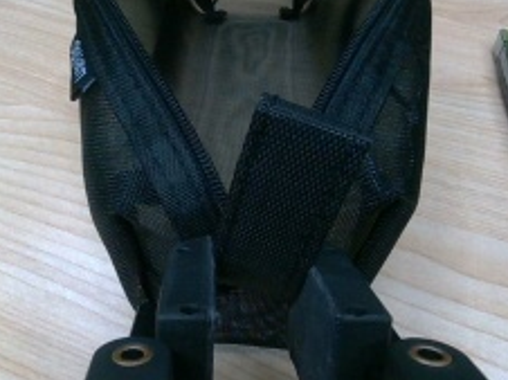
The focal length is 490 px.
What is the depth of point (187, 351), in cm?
7.3
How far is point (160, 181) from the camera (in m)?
0.09
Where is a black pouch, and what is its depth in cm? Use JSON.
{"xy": [203, 111], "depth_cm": 21.1}
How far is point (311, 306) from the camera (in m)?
0.09
